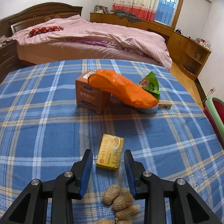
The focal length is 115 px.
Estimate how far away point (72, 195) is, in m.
0.063
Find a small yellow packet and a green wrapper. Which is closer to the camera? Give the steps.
Small yellow packet: pixel (110, 154), depth ~ 12.6 cm
Green wrapper: pixel (150, 84), depth ~ 24.5 cm
Depths: 12.6 < 24.5
Answer: small yellow packet
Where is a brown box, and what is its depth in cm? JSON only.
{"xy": [90, 97], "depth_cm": 16.1}
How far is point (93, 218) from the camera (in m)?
0.093
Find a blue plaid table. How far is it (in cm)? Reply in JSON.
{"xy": [27, 121], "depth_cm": 15.3}
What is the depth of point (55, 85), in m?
0.213
